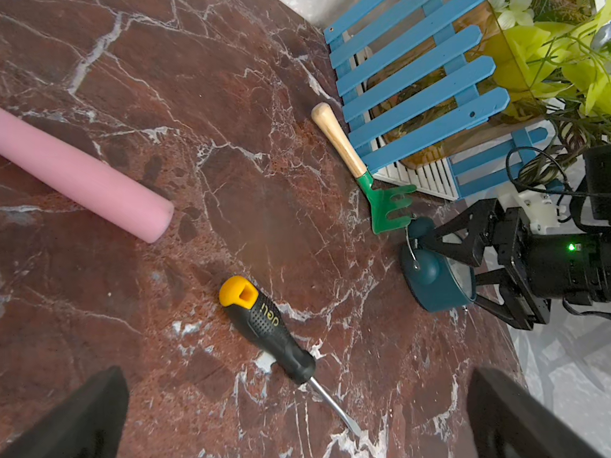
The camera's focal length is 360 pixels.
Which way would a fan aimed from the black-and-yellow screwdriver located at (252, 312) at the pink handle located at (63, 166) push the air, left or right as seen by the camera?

Left.

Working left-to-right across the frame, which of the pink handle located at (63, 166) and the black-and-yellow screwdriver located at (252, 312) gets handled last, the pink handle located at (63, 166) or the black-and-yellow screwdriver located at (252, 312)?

The black-and-yellow screwdriver.

